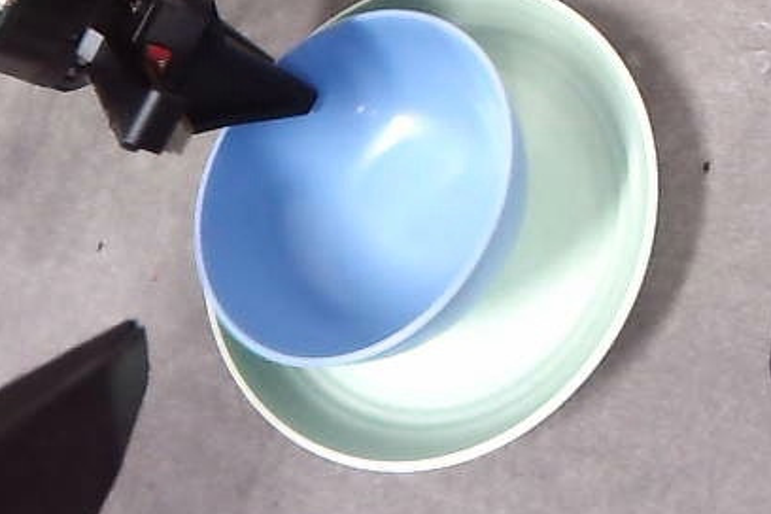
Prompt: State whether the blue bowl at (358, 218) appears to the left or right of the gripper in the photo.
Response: left

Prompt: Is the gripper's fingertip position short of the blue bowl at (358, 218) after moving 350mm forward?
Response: nope

